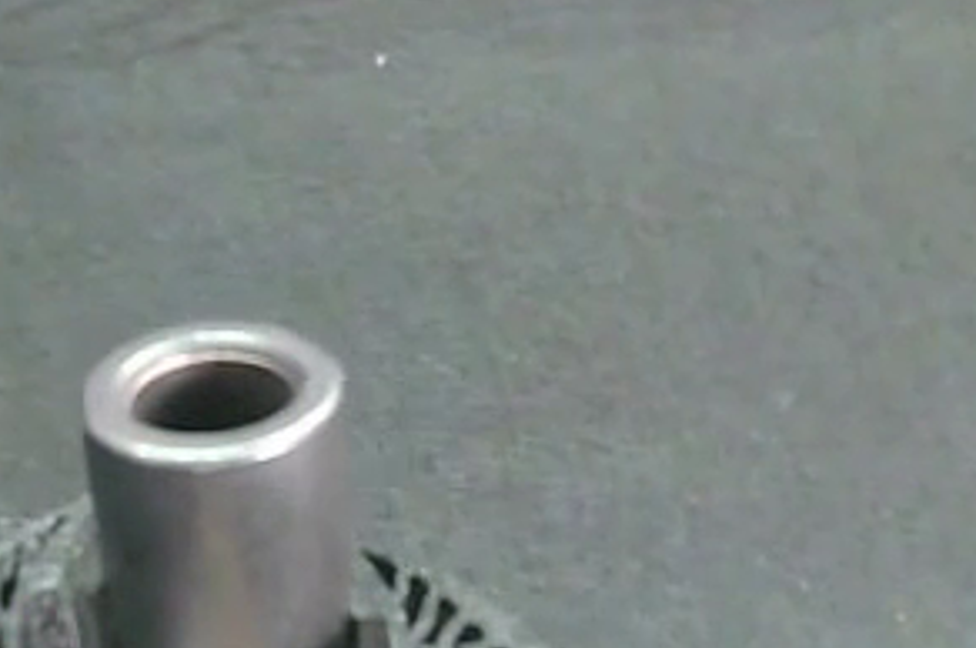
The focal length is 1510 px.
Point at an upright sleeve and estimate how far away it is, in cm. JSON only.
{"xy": [215, 526], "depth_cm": 11.1}
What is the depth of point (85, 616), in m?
0.119
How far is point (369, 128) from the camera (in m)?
0.265
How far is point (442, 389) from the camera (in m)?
0.252
